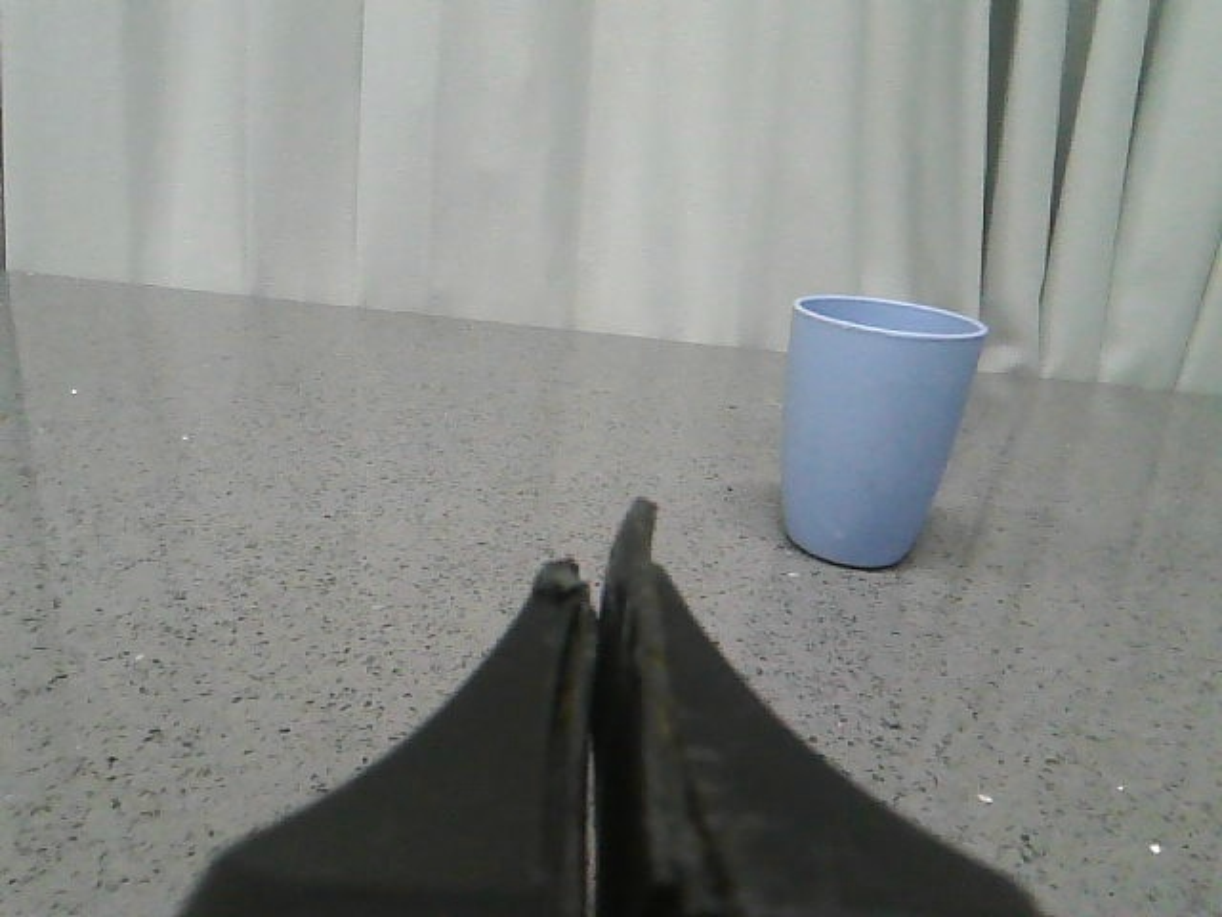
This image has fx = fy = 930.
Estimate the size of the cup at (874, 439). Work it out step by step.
Actual size ≈ 12.2 cm
Opposite edges: (859, 565), (892, 300)
Apparent size = √((892 - 859)² + (565 - 300)²) = 267 px
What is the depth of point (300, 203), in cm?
76.9
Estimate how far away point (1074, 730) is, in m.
0.305
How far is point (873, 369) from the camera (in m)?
0.365
